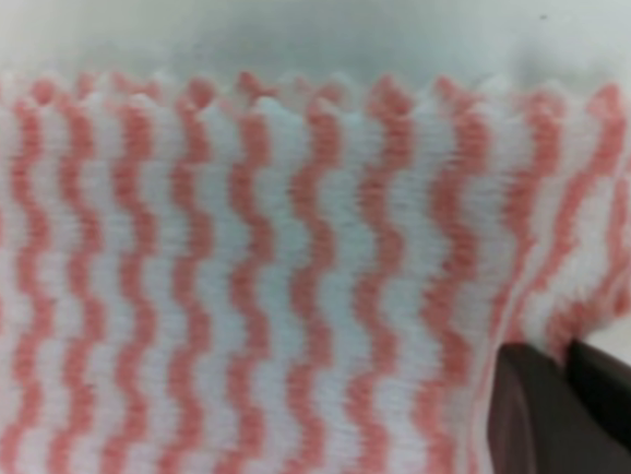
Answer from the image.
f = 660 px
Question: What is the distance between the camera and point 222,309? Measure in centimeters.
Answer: Somewhere near 15.3 centimeters.

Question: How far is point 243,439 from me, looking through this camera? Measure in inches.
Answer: Approximately 6.1 inches.

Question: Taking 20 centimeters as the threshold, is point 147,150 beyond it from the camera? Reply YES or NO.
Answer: NO

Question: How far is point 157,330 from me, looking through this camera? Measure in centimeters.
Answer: It's roughly 15.5 centimeters from the lens.

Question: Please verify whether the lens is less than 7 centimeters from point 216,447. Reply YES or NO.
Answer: NO

